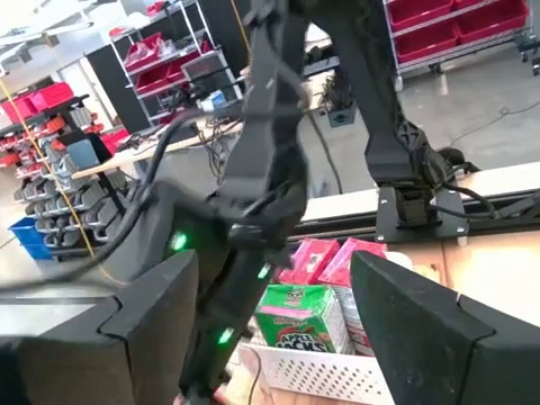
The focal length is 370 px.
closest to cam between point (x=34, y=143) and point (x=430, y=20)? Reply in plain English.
It looks like point (x=34, y=143) is nearer.

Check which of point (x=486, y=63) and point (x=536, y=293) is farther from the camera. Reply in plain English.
Point (x=486, y=63) is deeper.

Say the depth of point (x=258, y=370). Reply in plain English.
About 0.41 metres from the camera.

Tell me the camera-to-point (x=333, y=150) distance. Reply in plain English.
Around 3.13 metres.

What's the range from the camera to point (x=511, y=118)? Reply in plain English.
Its depth is about 2.76 metres.

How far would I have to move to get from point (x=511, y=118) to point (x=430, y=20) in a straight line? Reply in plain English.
Looks like 1.57 metres.

